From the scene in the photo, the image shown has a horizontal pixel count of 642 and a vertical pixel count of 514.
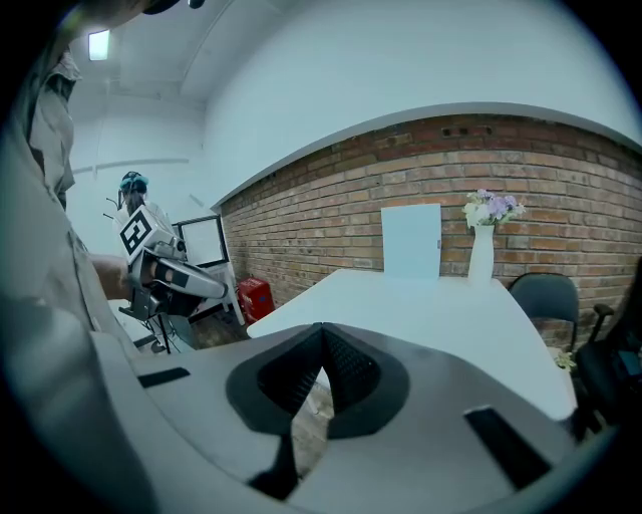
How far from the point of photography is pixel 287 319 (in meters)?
0.46

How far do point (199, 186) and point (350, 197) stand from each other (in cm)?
208.9

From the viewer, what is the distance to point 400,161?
59.0cm

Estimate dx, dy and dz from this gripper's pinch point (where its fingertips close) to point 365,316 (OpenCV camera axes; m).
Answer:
(0.138, 0.148, 0.329)

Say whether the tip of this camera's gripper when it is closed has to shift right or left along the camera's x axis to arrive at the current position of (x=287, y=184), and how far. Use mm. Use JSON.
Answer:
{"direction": "left", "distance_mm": 244}

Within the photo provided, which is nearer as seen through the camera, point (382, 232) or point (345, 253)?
point (382, 232)

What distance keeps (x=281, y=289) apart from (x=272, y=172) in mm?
992

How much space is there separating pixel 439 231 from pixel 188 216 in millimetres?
2486

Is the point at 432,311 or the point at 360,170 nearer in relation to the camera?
the point at 432,311

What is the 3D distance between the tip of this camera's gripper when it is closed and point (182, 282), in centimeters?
17.8

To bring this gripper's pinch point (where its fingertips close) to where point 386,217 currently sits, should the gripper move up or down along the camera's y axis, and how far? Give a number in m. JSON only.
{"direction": "up", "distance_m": 0.201}

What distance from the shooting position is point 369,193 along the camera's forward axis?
0.71 m

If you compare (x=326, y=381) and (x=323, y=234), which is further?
(x=323, y=234)

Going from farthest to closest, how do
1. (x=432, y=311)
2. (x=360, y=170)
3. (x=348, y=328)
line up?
1. (x=360, y=170)
2. (x=432, y=311)
3. (x=348, y=328)

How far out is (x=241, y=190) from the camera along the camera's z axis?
1.30 metres

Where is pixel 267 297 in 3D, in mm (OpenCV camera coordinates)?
(-561, 470, 1452)

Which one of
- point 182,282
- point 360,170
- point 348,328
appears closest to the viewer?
point 348,328

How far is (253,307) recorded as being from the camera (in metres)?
1.38

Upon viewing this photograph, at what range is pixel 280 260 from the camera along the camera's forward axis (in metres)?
1.25

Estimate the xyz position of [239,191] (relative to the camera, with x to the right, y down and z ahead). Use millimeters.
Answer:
(-819, -587, 1327)

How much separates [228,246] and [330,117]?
1967 millimetres

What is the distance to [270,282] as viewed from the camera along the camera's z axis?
4.708ft

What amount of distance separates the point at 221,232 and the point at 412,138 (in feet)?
5.26

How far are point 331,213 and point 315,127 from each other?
46.2 cm

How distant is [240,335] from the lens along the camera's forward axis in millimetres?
1443

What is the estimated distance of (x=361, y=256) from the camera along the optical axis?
81.3 cm

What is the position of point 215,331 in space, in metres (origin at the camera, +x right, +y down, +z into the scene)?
(-1.314, 0.984, 1.502)
